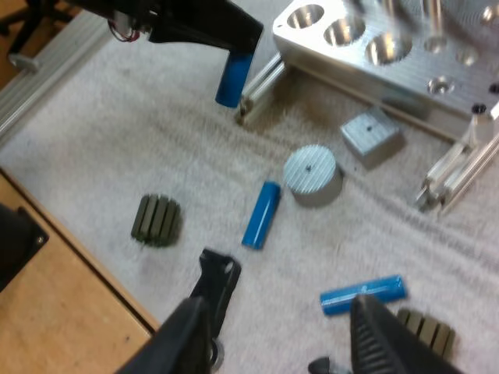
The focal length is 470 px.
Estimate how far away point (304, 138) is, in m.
0.483
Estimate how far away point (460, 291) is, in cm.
35.7
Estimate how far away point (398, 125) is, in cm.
44.6
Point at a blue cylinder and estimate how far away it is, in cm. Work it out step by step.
Location: (388, 288)
Edge pixels: (321, 305), (403, 285)
Span in the image = sqrt((403 - 321)^2 + (305 - 285)^2) = 84 px
Physical span: about 6.4 cm
Depth = focal length * physical span / span in the image = 470 * 6.4 / 84 = 35.8 cm
